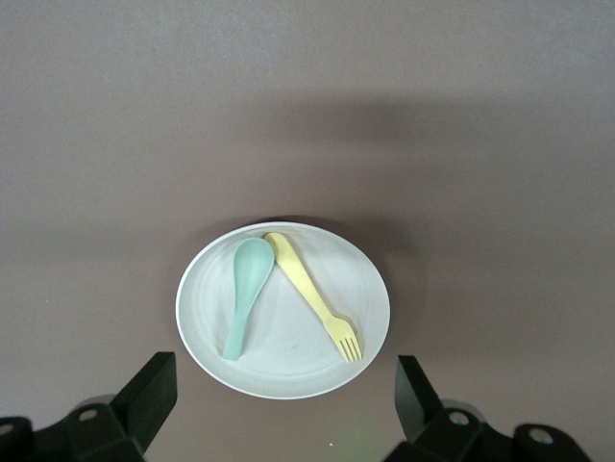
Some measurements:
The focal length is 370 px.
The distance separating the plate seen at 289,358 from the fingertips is 9.5 inches.
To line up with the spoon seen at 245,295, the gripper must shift left.
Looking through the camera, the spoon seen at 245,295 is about 13.8 inches away.
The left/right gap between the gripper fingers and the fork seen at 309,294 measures 0.4 inches to the right.
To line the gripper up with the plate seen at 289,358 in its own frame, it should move 0.5 inches to the left and 3.5 inches down.
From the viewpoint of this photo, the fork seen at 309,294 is 14.0 inches away.
